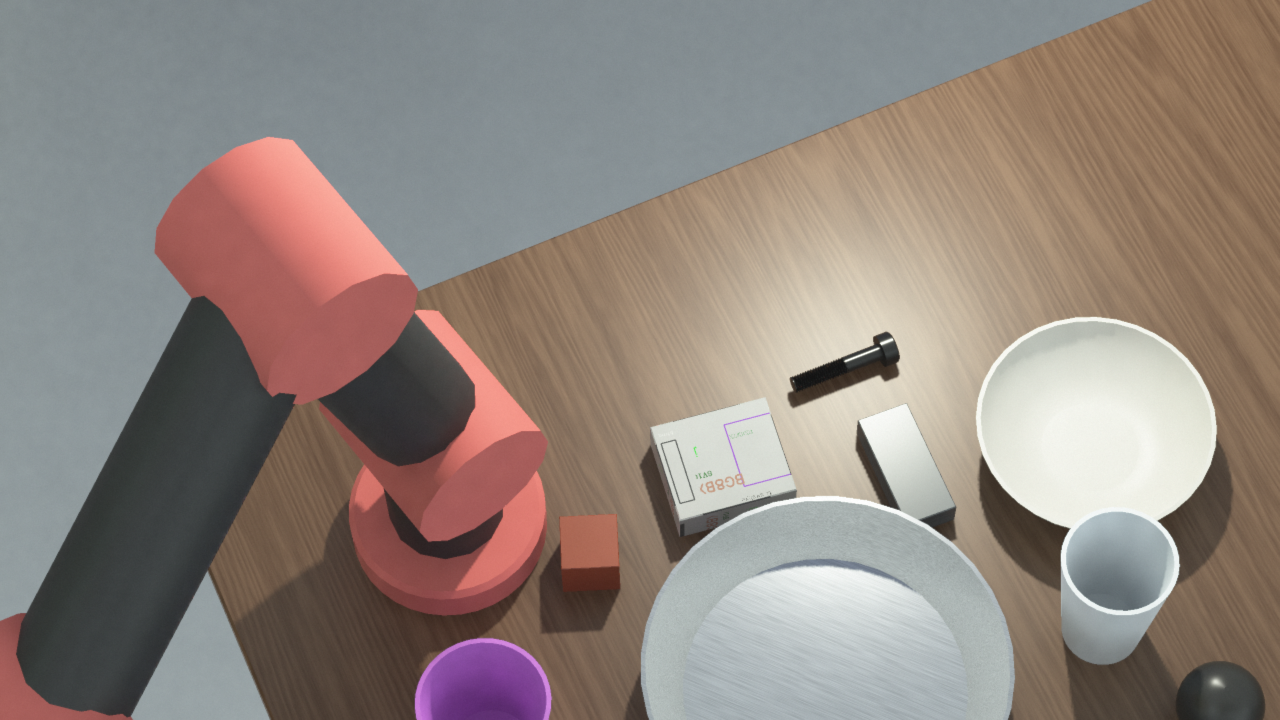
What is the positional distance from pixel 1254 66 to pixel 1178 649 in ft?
1.506

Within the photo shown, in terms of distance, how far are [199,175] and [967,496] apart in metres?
0.665

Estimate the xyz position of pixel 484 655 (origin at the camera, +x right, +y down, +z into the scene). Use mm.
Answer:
(-99, 187, 2063)

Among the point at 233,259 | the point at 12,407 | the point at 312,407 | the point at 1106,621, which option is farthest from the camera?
the point at 12,407

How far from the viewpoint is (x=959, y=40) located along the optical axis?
344.3 centimetres

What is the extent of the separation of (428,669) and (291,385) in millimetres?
347

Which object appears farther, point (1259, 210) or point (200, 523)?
point (1259, 210)

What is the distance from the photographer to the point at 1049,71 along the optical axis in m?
2.341

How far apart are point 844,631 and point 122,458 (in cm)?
58.4

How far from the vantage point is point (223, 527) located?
5.782 ft

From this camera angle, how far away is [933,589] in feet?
7.032

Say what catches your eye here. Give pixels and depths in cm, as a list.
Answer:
- box [721,465]: 217.2 cm
- block [905,466]: 217.6 cm

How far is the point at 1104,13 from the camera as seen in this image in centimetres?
345.5

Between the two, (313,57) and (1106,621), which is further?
(313,57)

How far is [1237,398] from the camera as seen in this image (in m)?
2.219

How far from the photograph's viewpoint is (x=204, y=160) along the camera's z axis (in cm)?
339.0

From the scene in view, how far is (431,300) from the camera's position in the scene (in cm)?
226.4

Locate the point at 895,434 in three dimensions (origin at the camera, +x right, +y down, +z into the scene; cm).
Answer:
(17.2, 5.0, 218.7)
